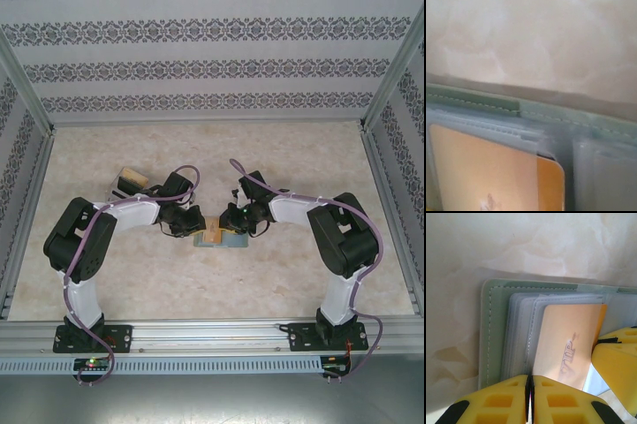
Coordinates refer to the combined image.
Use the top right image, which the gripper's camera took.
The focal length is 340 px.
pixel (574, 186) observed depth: 3.4 inches
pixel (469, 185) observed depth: 4.7 inches
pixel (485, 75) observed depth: 4.3 inches
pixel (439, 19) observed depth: 4.6 inches
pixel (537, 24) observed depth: 3.5 inches
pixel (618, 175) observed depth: 3.0 inches
